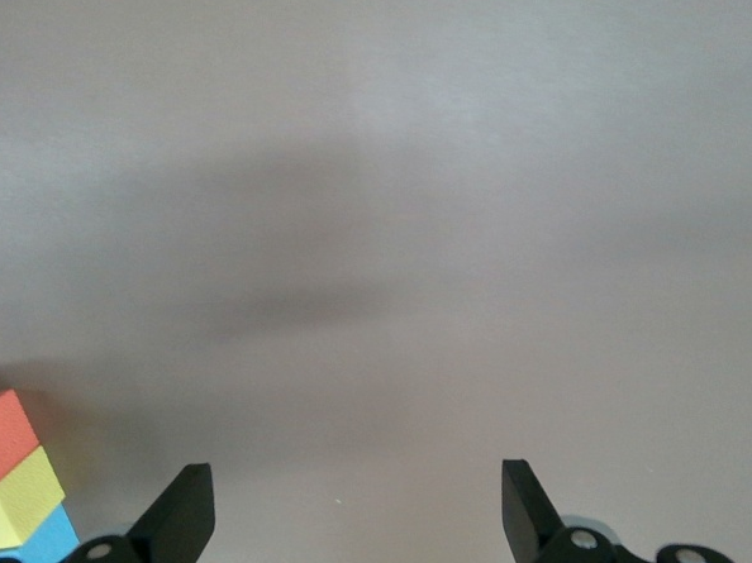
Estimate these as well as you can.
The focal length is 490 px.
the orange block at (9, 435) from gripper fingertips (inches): 16.8
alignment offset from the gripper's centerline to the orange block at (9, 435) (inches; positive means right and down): (-12.8, 3.9)
